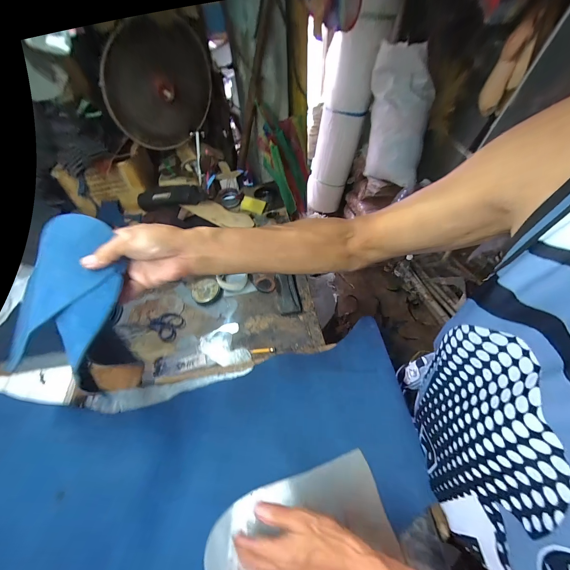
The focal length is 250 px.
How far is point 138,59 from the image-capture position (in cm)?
74.8

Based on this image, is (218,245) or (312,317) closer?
(218,245)

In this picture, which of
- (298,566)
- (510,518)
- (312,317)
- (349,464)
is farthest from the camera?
(312,317)

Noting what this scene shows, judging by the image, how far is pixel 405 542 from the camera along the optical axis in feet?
1.220

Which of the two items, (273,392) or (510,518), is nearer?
(510,518)

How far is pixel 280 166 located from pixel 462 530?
896 millimetres

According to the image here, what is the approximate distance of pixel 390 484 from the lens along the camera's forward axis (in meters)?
0.422

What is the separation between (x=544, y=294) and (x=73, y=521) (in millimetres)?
702

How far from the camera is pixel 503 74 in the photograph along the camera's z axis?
1.022 m

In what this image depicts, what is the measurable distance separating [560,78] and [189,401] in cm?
177.8

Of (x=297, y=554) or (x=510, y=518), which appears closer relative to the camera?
(x=510, y=518)

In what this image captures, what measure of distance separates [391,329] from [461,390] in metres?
1.310

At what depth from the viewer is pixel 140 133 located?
86.4 centimetres

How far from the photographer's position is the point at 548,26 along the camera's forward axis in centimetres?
92.6

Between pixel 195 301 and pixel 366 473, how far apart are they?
1.699 feet

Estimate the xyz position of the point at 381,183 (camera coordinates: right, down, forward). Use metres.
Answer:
(0.639, -0.675, 1.669)

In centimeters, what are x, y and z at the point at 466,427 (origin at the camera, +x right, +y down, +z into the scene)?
(19.5, 15.2, 27.2)

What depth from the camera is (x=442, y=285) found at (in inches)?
59.48

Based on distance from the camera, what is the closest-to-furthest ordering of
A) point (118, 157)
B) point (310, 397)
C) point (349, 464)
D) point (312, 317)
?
point (349, 464)
point (310, 397)
point (312, 317)
point (118, 157)

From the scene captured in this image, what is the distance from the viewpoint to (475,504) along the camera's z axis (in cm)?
27.8

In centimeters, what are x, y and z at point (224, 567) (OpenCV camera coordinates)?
(-9.0, 41.7, 37.8)

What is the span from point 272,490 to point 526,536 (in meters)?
0.331

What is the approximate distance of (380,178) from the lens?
67.38 inches
